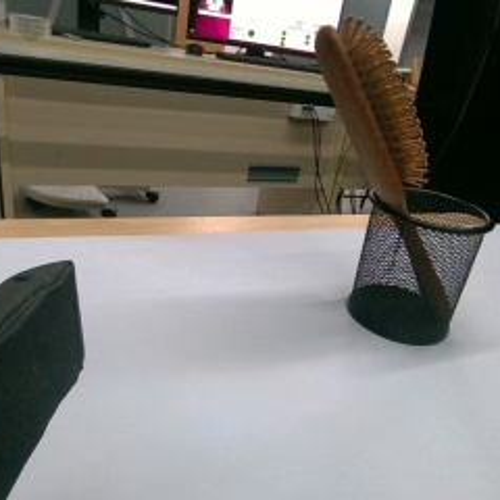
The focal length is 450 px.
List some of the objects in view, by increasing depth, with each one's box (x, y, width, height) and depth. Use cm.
1. wooden hairbrush: [315, 17, 137, 302], 27.9 cm
2. black mesh cup: [346, 188, 148, 158], 31.7 cm
3. white office chair: [21, 185, 139, 32], 189.1 cm

